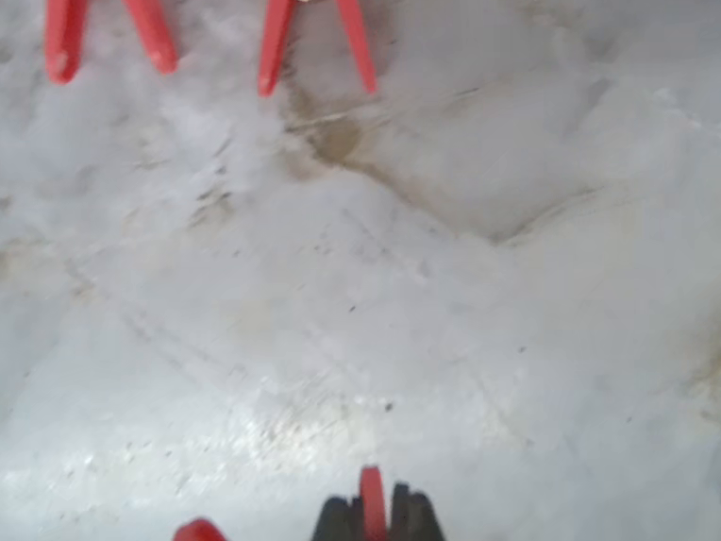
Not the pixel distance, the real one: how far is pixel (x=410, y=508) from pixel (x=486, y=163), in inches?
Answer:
roughly 3.9 inches
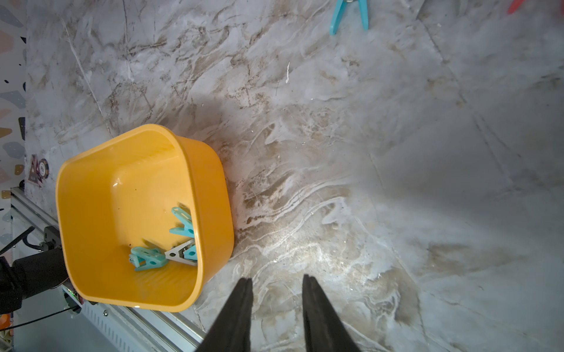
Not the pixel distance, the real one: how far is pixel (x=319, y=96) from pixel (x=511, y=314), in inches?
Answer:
roughly 8.2 inches
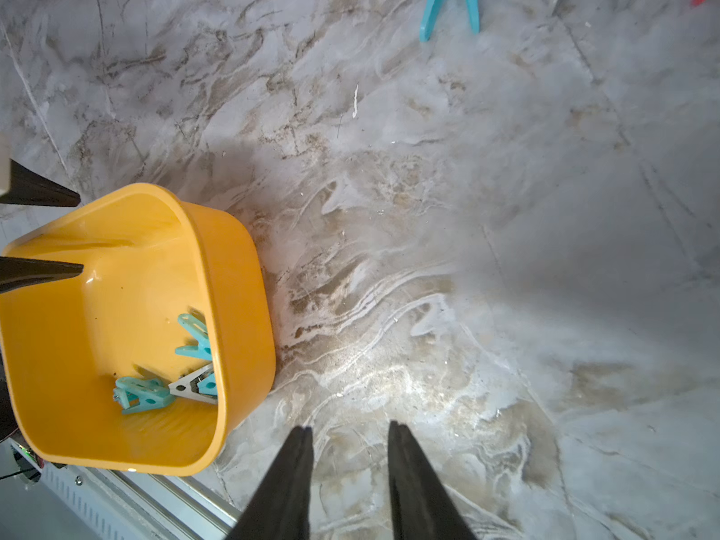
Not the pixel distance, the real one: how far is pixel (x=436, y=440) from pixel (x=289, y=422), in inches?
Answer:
roughly 4.2 inches
